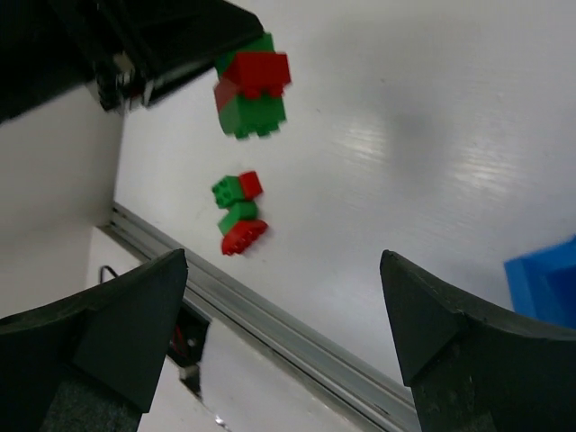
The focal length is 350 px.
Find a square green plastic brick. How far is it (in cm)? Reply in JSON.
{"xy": [227, 191], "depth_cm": 43.2}
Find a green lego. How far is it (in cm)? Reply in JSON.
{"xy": [265, 44], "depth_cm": 22.0}
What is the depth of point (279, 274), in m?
0.434
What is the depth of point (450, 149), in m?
0.310
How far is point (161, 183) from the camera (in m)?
0.588
